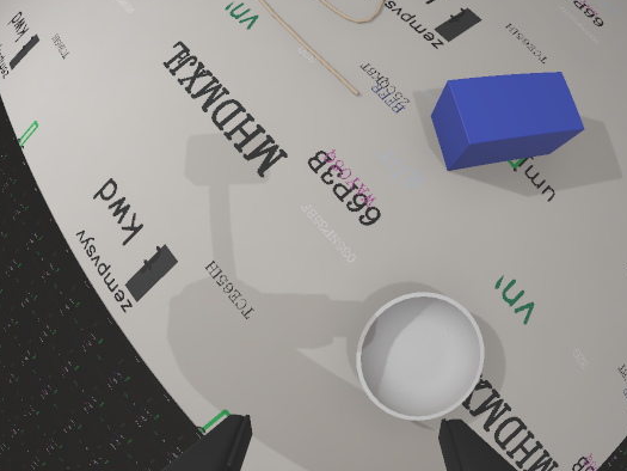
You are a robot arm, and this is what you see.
**Calculate the distance from the bowl at 419,356 to the block at 504,118. In millimeters, please. Leave out the unit.**
179

**The surface at 45,392 or the bowl at 419,356: which one is farther away from the camera?**
surface at 45,392

**Which is the far one, the surface at 430,470 or the surface at 163,74?**
surface at 163,74

**Need depth of the block at 504,118 from the camera. In millimeters, please. Leave out the unit.**
232

